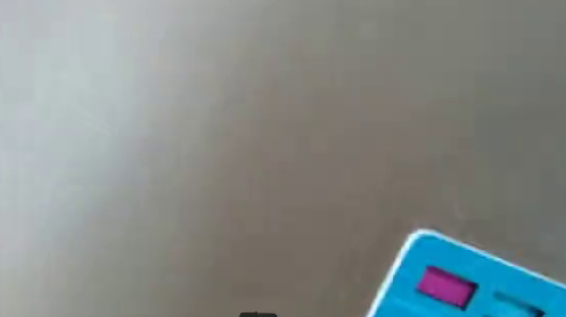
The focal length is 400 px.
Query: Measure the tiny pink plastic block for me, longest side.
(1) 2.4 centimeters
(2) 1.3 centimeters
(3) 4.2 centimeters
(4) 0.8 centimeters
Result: (1)
